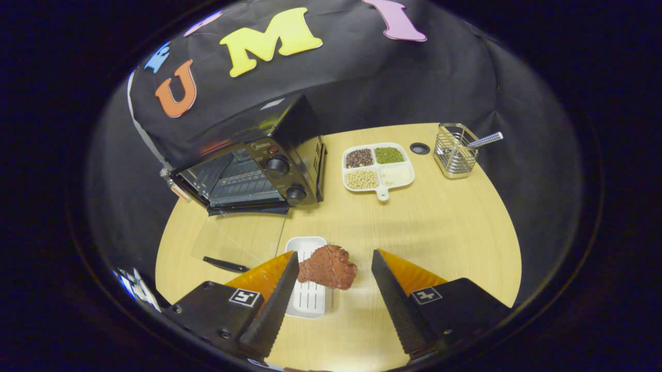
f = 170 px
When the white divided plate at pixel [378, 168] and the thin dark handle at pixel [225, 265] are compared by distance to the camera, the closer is the thin dark handle.
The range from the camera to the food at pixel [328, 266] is 18 cm.
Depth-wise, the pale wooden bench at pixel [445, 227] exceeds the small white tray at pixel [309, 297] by 5 cm.
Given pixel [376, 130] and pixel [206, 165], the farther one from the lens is pixel [376, 130].
